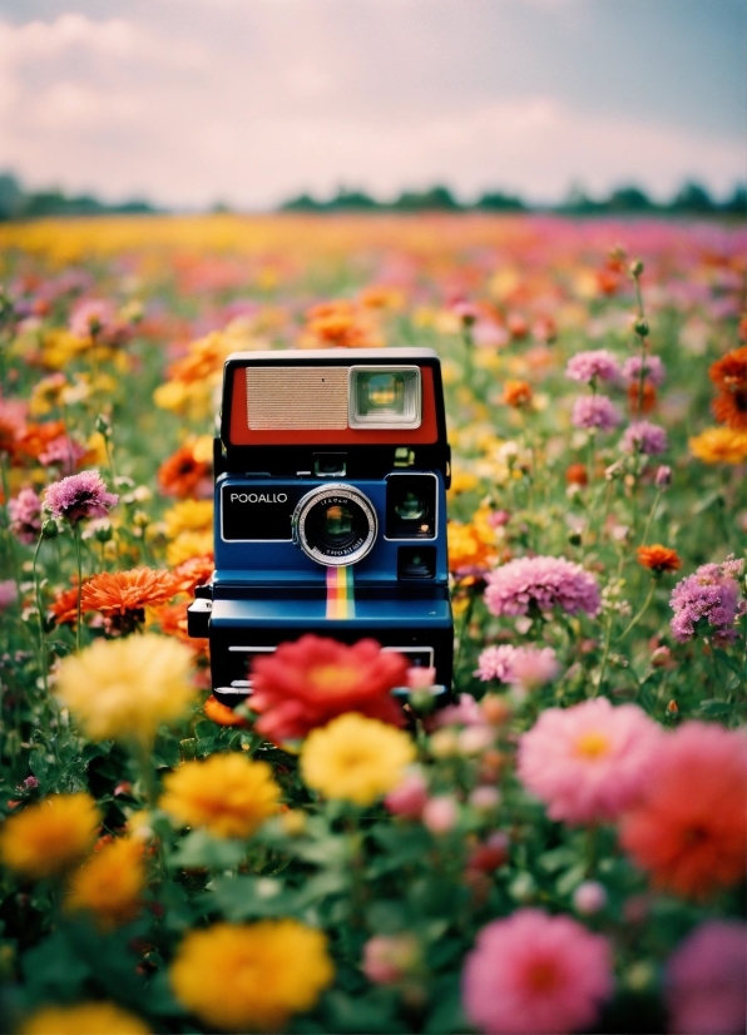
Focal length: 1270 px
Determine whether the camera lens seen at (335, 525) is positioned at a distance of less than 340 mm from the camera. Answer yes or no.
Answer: No.
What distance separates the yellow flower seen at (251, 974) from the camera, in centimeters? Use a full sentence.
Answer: Relative to the camera, the yellow flower seen at (251, 974) sits at a depth of 38.1 cm.
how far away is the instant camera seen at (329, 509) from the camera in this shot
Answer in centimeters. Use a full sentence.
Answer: Looking through the camera, the instant camera seen at (329, 509) is about 56.5 cm away.
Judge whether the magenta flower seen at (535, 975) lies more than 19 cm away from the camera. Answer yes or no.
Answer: Yes.
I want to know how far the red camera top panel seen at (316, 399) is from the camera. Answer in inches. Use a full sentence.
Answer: The z-distance from the camera to the red camera top panel seen at (316, 399) is 22.4 in.
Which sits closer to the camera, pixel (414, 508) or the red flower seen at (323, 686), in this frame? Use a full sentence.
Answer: In the depth comparison of pixel (414, 508) and the red flower seen at (323, 686), the closer one is the red flower seen at (323, 686).
